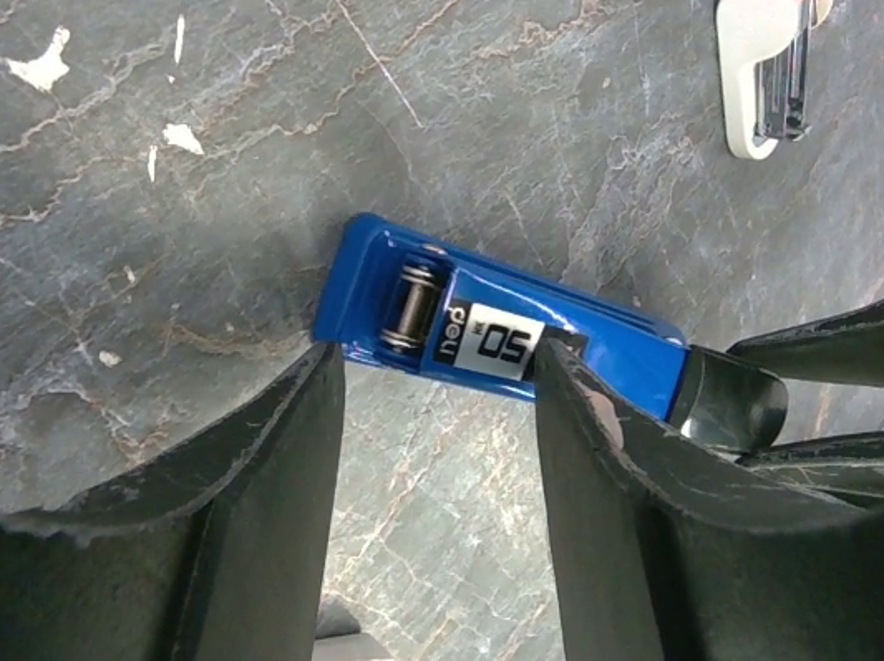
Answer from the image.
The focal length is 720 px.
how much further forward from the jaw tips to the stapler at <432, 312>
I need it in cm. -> Looking down the gripper's axis, the fingertips are behind the stapler at <432, 312> by 0.9 centimeters.
